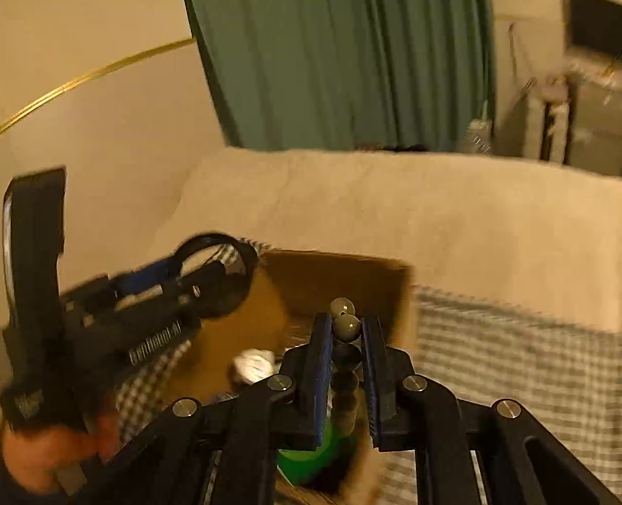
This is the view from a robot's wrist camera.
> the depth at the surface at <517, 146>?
Roughly 1.771 m.
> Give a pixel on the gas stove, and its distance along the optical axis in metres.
I can't see the gas stove here.
